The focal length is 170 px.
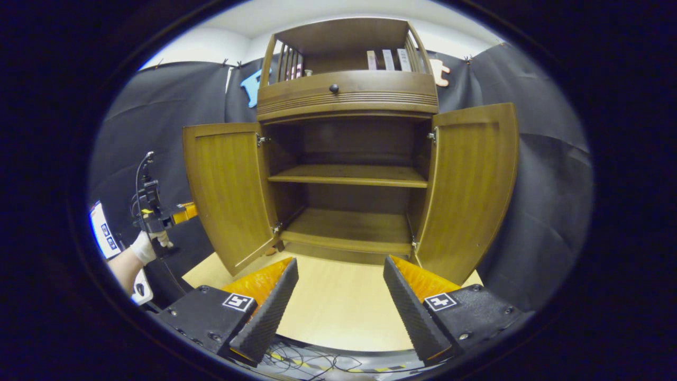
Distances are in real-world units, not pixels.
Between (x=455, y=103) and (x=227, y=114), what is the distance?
134.3cm

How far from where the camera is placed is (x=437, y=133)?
31.2 cm

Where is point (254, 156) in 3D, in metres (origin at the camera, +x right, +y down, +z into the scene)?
(-0.240, -0.120, 0.415)

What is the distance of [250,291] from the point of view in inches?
3.22

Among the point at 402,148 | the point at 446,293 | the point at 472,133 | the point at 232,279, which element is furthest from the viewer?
the point at 402,148

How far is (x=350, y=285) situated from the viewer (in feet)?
1.44

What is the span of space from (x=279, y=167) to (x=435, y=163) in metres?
0.47

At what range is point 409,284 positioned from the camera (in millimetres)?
93

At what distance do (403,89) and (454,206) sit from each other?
1.046 feet

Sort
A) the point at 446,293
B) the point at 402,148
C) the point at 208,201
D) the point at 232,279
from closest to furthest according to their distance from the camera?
the point at 446,293 < the point at 208,201 < the point at 232,279 < the point at 402,148

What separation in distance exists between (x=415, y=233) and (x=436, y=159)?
26.8 centimetres

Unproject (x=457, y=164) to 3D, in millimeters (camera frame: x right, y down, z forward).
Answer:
(212, -62, 250)

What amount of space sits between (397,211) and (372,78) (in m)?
0.60

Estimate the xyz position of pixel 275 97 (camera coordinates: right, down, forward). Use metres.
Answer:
(-0.180, -0.307, 0.372)

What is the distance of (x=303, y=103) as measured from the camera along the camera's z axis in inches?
14.34

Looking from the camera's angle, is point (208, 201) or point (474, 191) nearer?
point (474, 191)

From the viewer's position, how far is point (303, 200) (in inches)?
31.05

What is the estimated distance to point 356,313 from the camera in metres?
0.34

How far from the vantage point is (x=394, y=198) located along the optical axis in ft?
2.31

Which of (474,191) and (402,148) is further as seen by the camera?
(402,148)

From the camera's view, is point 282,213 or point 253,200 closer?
point 253,200

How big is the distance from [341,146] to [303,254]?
0.51 m

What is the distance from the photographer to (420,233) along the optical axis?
42.9 centimetres
